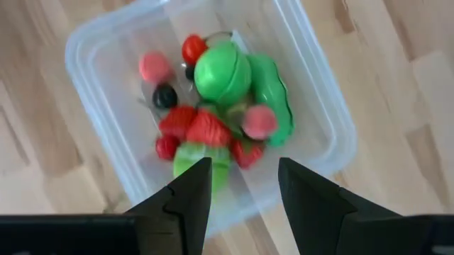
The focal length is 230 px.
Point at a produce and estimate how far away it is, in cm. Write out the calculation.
Location: (213, 127)
Opposite edges: (191, 123), (230, 142)
Size in the image = sqrt((230 - 191)^2 + (142 - 123)^2) = 43 px
Actual size ≈ 3.6 cm
Distance = focal length * actual size / size in the image = 230 * 3.6 / 43 = 19.3 cm
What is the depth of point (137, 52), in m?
0.217
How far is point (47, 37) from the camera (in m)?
0.208
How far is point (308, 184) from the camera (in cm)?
7.7
